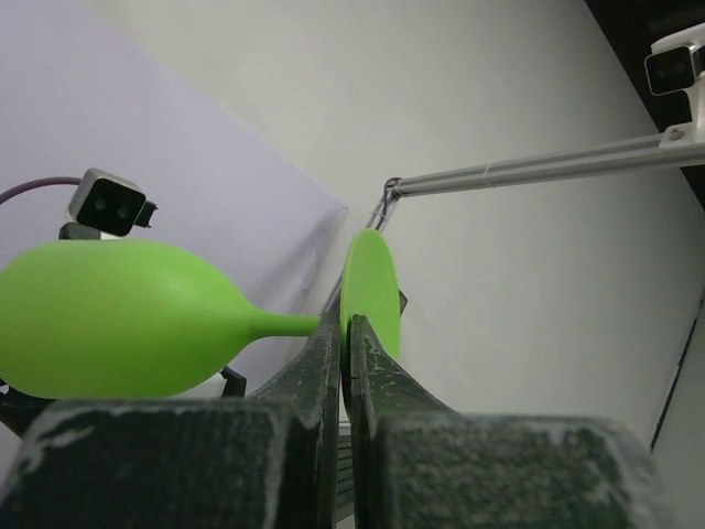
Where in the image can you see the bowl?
(110,320)

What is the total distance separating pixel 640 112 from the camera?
1755mm

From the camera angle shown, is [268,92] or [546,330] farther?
[546,330]

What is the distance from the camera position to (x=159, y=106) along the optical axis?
0.813m

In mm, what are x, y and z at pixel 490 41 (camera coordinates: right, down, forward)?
(420, -681, 1287)

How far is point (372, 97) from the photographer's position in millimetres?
1088

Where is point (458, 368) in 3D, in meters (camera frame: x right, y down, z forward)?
(0.330, 0.310, 1.322)

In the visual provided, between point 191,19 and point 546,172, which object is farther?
point 191,19

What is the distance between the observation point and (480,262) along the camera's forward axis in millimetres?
1343

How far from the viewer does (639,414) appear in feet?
6.412

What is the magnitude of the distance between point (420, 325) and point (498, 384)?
415mm

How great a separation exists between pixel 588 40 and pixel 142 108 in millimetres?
1538

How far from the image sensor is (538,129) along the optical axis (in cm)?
143.7

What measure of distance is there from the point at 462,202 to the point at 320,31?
23.92 inches

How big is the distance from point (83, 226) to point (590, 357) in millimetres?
1857

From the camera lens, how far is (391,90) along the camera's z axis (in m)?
1.116

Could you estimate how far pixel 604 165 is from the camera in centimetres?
54.0

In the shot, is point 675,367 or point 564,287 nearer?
point 564,287
